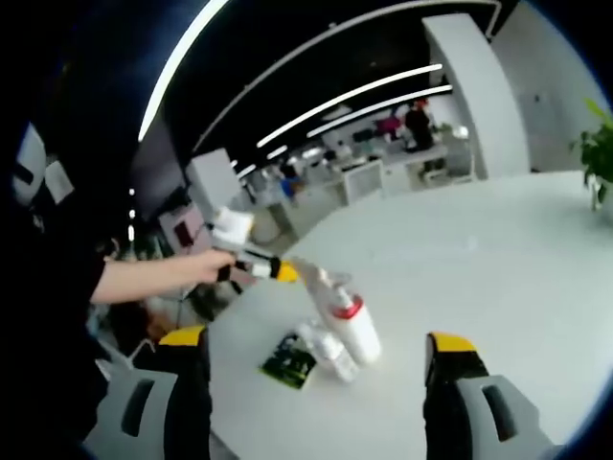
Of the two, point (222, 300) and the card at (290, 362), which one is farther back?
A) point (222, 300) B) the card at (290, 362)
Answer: A
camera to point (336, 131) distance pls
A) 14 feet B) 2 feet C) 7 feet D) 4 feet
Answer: A
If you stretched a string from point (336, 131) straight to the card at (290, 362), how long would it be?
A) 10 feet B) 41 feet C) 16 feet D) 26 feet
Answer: C
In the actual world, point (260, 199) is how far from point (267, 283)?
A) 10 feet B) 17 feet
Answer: A
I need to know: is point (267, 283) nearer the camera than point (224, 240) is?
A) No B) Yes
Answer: A
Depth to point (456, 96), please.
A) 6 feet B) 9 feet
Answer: A
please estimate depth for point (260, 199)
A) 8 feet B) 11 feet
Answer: B
